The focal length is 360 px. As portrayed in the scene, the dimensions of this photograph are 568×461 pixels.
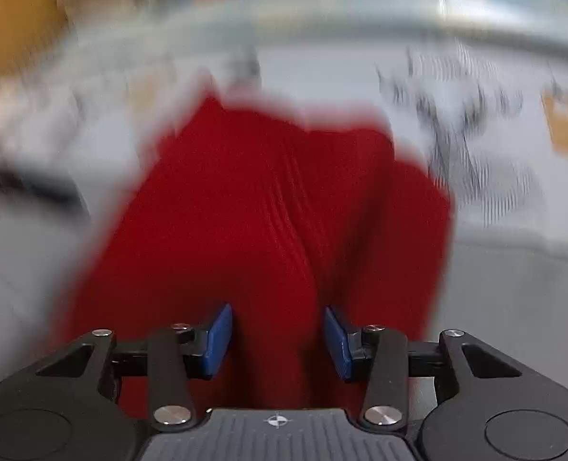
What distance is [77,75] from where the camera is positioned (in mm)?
680

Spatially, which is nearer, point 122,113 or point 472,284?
point 472,284

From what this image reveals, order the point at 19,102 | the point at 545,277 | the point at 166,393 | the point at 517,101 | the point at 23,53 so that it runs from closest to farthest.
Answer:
the point at 166,393 → the point at 545,277 → the point at 517,101 → the point at 19,102 → the point at 23,53

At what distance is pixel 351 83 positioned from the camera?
1.371ft

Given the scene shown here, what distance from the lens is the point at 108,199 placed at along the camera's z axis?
1.326 ft

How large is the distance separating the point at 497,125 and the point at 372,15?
29.8 cm

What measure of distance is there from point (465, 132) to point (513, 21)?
1.023 ft

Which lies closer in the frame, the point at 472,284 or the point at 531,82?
the point at 472,284

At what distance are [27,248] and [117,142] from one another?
201mm

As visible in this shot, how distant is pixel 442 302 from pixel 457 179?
4.86 inches

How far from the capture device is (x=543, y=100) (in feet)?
1.097

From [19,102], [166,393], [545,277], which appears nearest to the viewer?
[166,393]

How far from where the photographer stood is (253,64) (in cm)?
49.6

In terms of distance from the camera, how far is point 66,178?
0.459 m

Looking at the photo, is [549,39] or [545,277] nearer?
[545,277]

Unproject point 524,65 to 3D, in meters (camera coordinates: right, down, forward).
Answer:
(0.333, -0.227, 0.374)

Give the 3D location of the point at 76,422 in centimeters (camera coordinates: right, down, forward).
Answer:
(-3.8, 3.5, 5.0)

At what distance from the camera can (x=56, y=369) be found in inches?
2.76

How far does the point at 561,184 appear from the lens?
272 mm

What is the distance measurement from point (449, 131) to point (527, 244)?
14.9 cm

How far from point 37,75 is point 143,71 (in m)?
0.551

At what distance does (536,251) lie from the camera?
248 millimetres

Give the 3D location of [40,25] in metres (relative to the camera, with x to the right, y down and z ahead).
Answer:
(-0.901, -0.760, 0.931)
